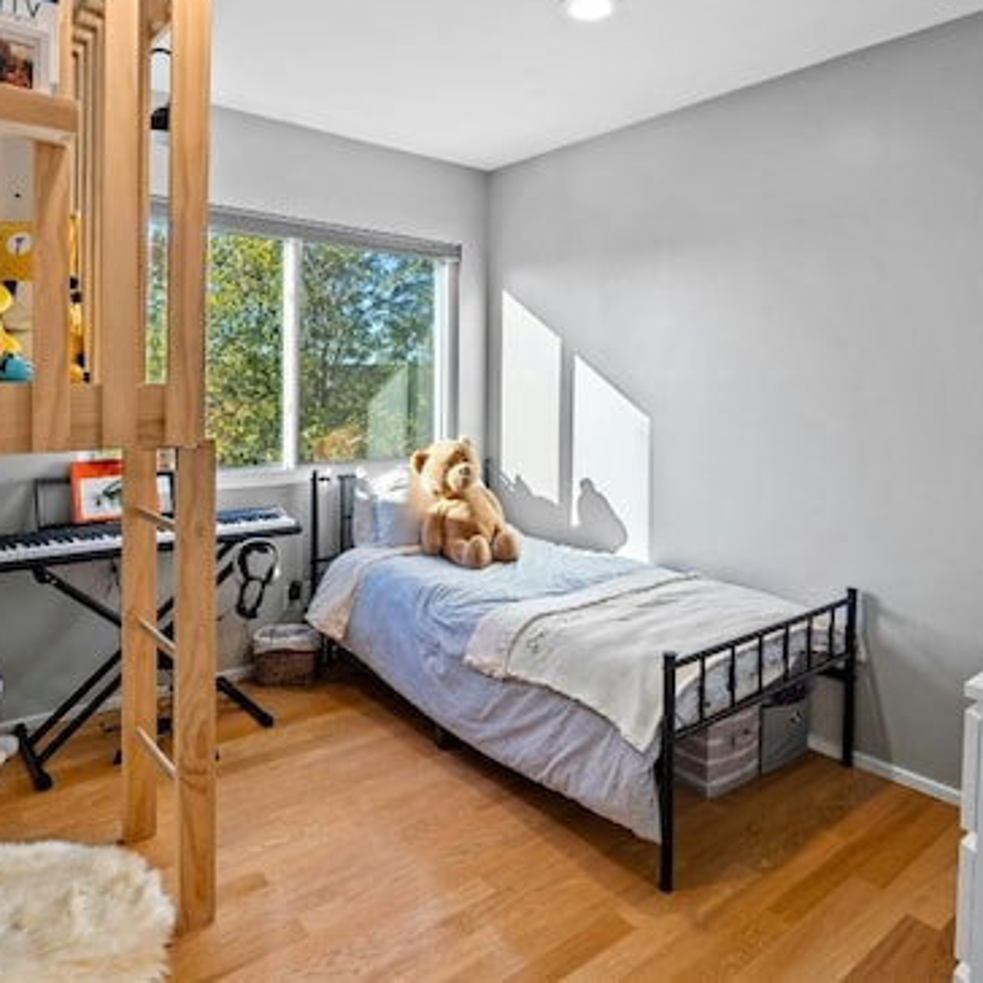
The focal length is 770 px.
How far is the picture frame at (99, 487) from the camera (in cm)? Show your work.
Edges: (95, 458), (95, 522)
Real size ≈ 25.4 cm
Size in the image = 522 - 458 = 64 px
Depth = focal length * real size / size in the image = 770 * 25.4 / 64 = 305.6 cm
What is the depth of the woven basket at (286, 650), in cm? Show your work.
Edges: (250, 647), (322, 647)
Real size ≈ 32.7 cm
Size in the image = 322 - 250 = 72 px
Depth = focal length * real size / size in the image = 770 * 32.7 / 72 = 349.7 cm
